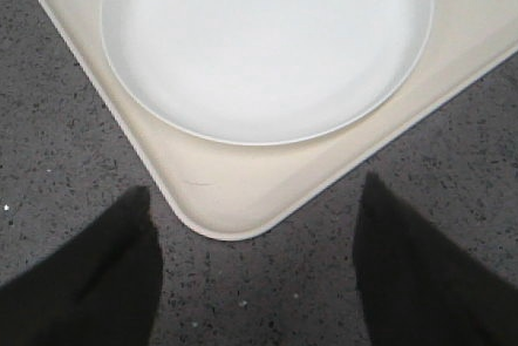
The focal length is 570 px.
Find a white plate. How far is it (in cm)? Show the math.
Position in the image: (267, 5)
Edges: (101, 11), (431, 11)
Span in the image = 431 − 101 = 330 px
Real span ≈ 18.4 cm
Distance = focal length × real span ÷ span in the image = 570 × 18.4 ÷ 330 = 31.8 cm
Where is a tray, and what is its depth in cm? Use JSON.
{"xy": [229, 191], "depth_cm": 28.7}
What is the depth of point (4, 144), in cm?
31.2
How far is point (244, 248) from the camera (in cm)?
27.3
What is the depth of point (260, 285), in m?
0.264
